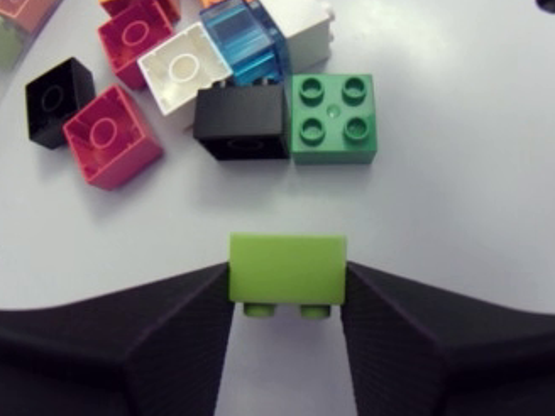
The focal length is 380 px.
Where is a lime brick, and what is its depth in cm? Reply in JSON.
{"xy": [288, 262], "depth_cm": 10.3}
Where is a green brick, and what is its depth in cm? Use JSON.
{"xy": [332, 119], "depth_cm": 14.0}
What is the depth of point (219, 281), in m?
0.09
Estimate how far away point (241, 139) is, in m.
0.13
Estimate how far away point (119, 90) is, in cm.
14.7
